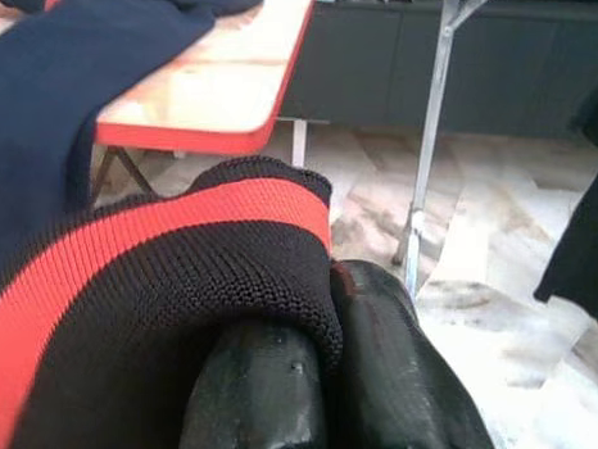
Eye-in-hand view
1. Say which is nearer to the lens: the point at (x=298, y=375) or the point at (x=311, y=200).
the point at (x=298, y=375)
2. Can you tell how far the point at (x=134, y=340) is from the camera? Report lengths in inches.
2.7 in
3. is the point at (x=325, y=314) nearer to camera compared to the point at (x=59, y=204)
yep
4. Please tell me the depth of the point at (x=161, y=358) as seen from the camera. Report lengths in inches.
2.7 in
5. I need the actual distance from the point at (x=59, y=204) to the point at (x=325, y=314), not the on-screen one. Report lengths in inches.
12.2 in
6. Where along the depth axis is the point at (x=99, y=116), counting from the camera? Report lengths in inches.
13.3 in
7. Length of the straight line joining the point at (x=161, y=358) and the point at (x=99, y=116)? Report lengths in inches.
12.0 in
